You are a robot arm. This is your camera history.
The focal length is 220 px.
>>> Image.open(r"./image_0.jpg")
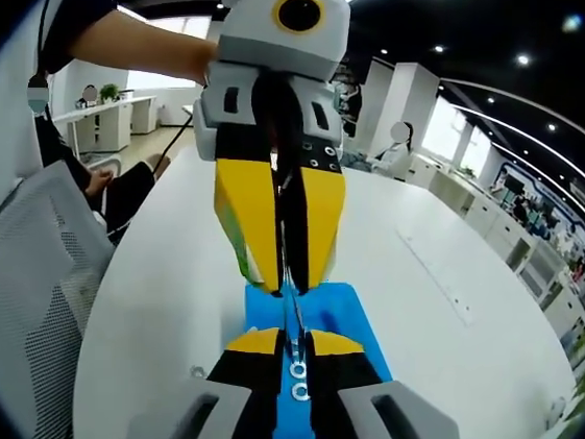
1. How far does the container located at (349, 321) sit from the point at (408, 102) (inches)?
173.0 in.
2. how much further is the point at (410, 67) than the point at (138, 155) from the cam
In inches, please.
25.8 in.
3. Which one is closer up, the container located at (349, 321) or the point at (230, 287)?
The container located at (349, 321).
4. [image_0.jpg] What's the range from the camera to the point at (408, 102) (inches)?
129.6 in.
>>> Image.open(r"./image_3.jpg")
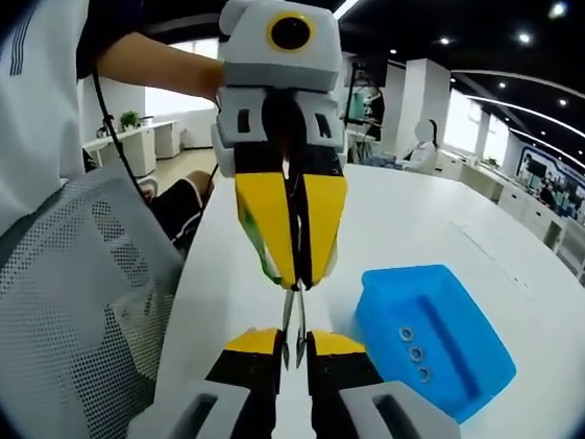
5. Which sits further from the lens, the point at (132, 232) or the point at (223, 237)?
The point at (223, 237).
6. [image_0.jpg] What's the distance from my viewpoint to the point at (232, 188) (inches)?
3.2 in.
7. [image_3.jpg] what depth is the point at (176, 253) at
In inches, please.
10.4 in.
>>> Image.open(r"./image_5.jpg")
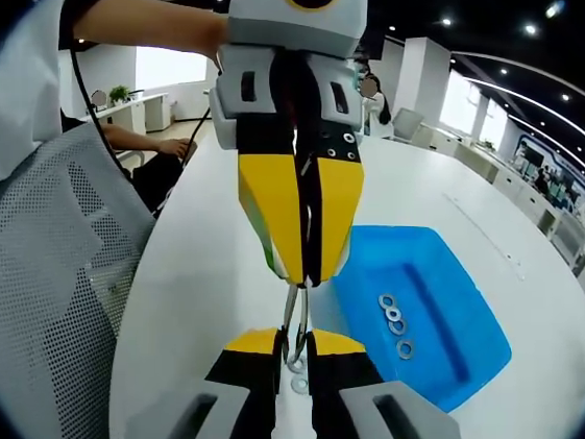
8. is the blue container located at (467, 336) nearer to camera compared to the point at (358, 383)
No.
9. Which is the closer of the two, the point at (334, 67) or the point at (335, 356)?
The point at (335, 356).
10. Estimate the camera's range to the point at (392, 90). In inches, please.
145.5 in.
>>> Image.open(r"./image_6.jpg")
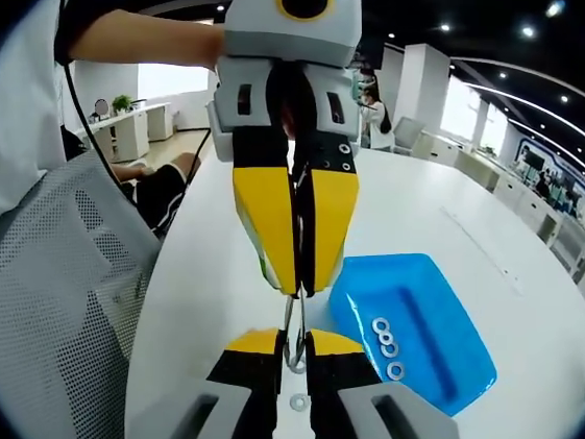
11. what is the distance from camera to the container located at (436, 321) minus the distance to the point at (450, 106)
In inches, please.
-127.6 in.
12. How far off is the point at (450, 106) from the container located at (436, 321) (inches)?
209.6 in.
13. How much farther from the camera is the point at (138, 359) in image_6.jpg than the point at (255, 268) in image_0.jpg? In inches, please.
2.1 in.
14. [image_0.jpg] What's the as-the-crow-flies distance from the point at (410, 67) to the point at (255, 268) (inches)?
186.4 in.
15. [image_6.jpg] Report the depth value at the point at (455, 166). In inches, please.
92.8 in.
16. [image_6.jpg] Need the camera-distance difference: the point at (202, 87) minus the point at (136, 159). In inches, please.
34.9 in.
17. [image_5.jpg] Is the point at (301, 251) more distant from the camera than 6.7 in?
No.
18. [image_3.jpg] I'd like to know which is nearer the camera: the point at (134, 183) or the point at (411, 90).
The point at (134, 183).
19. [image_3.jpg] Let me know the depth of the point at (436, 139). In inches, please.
72.1 in.
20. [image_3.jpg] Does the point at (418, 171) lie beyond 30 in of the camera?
Yes.
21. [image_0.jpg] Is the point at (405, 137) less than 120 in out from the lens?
Yes.
